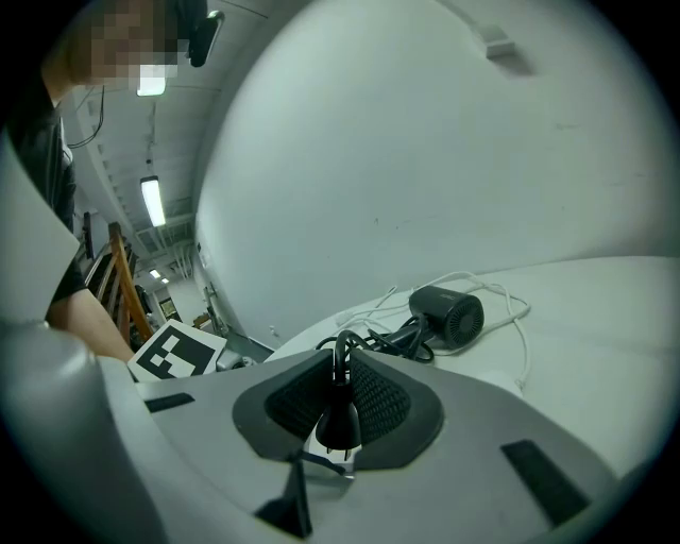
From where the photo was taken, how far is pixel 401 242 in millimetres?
448

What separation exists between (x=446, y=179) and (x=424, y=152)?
88 mm

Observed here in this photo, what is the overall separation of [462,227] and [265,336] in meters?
1.782

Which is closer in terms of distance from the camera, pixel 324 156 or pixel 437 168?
pixel 437 168

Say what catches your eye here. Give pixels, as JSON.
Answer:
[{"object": "black plug", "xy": [338, 424]}]

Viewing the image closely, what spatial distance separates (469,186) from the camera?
29.3cm

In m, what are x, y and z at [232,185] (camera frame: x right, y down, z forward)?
(-0.771, -0.621, 0.928)

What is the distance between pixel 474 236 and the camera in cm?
32.6

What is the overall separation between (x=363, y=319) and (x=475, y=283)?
0.928ft

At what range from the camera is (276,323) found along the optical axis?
118.3 centimetres

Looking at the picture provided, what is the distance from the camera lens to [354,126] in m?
0.385

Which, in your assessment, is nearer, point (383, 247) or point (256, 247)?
point (383, 247)

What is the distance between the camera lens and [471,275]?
343mm

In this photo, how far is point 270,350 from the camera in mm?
1647

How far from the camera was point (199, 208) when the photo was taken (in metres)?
1.649

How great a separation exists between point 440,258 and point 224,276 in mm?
2108

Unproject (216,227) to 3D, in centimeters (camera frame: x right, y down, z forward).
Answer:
(-127.6, -46.0, 137.1)

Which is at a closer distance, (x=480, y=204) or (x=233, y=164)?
(x=480, y=204)
